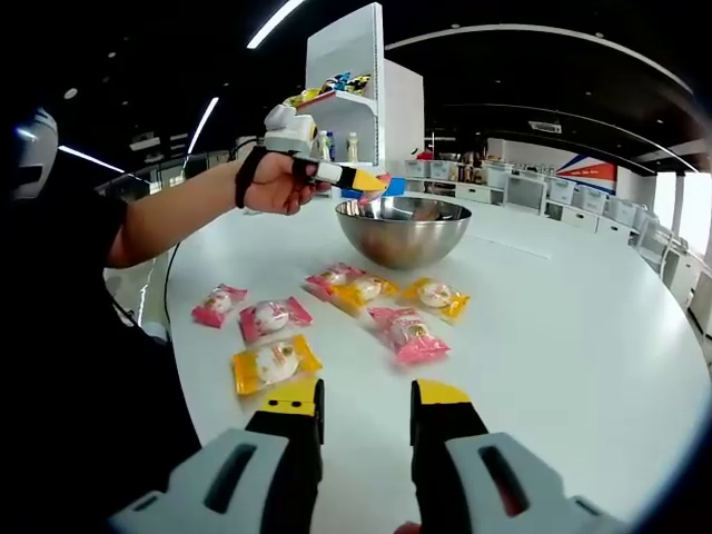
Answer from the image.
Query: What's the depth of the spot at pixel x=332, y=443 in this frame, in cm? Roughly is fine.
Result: About 12 cm.
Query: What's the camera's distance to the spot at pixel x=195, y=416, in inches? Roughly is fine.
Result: It's about 5 in away.
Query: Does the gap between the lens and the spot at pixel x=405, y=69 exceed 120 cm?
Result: yes
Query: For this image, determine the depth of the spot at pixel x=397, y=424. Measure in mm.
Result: 131 mm, roughly.
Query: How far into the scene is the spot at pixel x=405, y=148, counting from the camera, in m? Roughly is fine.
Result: Close to 2.91 m.
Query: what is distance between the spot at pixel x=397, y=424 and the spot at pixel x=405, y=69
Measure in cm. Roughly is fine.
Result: It comes to 389 cm.
